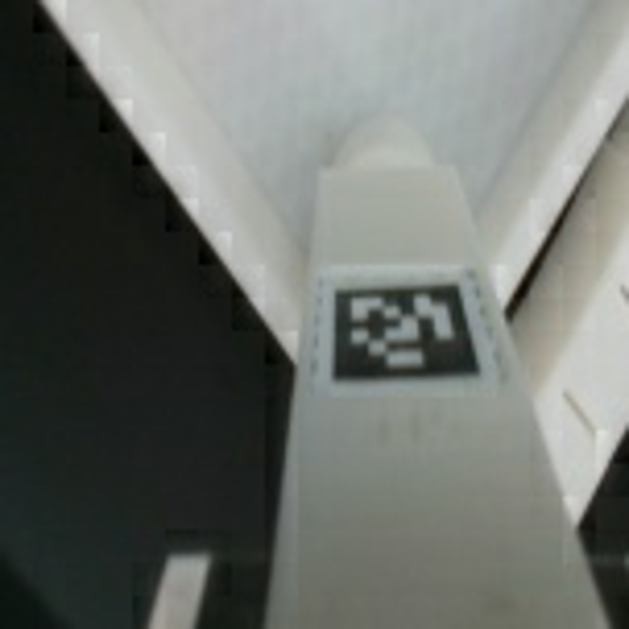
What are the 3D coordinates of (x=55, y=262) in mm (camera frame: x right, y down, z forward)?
(-71, -8, 189)

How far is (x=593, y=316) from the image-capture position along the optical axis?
15.1 cm

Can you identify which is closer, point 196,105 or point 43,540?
point 196,105

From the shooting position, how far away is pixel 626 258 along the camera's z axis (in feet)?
0.49

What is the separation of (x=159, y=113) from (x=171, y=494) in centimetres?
7.1

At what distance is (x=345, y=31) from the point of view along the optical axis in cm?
17.2

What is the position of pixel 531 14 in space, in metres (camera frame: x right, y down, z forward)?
(0.058, -0.045, 0.168)

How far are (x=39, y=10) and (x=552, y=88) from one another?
5.35 inches

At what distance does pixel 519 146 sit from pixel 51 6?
0.387 ft

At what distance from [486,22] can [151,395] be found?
0.367ft

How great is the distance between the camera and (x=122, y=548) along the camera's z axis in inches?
8.09

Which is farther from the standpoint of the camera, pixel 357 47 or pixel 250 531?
pixel 250 531

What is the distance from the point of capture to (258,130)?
0.585 feet

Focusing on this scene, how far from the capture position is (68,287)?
19.0cm

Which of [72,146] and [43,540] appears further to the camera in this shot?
[43,540]

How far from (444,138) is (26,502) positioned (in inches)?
5.37

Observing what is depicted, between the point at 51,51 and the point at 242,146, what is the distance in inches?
2.01

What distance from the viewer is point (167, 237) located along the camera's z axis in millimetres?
186

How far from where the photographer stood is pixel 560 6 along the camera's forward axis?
0.17 meters

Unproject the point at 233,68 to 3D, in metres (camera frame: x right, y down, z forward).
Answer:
(-0.022, -0.037, 0.176)

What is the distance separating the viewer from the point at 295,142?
0.18 metres
